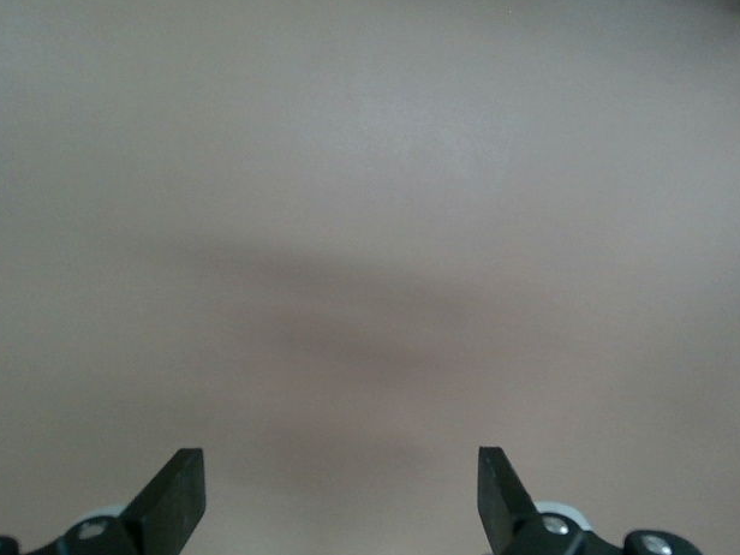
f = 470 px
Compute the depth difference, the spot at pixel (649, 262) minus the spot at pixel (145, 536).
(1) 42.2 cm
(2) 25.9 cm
(1) 42.2 cm
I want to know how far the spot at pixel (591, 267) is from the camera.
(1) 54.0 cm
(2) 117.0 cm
(1) 54.0 cm
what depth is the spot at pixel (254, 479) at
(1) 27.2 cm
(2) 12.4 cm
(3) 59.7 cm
(3) 59.7 cm
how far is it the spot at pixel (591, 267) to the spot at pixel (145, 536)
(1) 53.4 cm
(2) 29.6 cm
(1) 53.4 cm
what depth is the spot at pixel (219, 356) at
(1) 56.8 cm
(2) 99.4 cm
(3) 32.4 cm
(1) 56.8 cm
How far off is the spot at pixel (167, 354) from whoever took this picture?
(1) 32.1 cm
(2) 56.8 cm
(2) 56.8 cm
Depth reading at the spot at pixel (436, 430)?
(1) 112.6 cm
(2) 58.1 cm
(2) 58.1 cm
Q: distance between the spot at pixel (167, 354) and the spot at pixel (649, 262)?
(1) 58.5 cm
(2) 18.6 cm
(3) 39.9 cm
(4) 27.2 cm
(1) 58.5 cm
